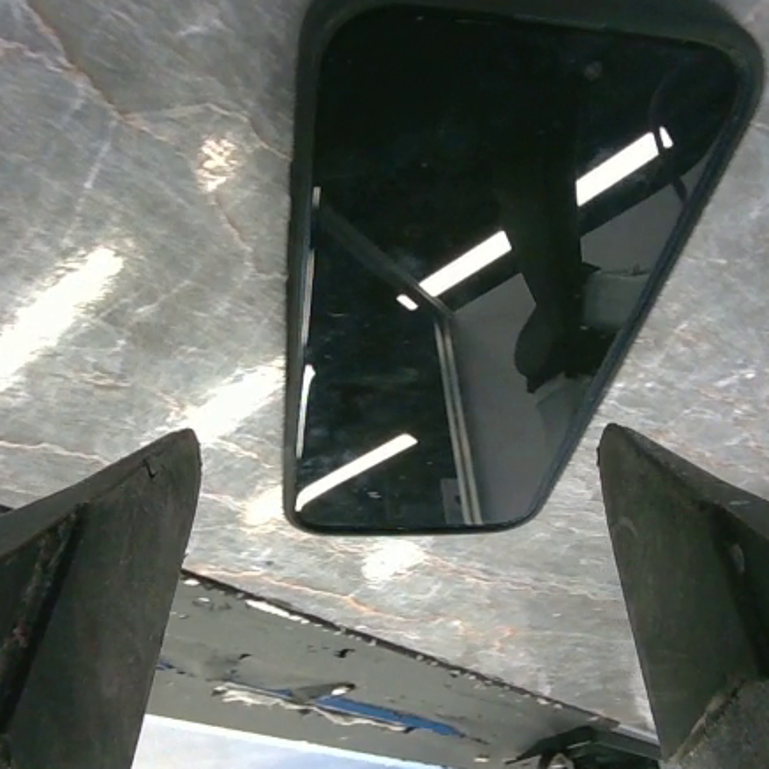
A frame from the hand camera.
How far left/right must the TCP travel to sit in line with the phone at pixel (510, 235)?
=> Looks like 0.022 meters to the right.
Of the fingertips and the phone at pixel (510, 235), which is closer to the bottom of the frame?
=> The fingertips are closer to the bottom edge than the phone at pixel (510, 235).
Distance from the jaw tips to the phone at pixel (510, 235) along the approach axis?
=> Estimated 0.023 meters.
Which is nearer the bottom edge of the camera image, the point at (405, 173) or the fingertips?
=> The fingertips are closer to the bottom edge than the point at (405, 173).
